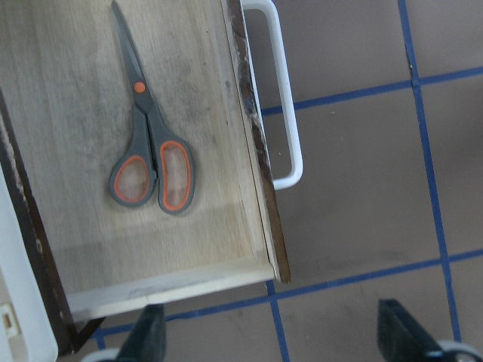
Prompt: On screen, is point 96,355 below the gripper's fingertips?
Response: yes

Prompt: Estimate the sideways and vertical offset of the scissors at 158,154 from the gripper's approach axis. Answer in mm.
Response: left: 90 mm / up: 66 mm

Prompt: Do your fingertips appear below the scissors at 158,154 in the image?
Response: yes

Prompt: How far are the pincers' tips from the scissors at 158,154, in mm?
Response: 200 mm

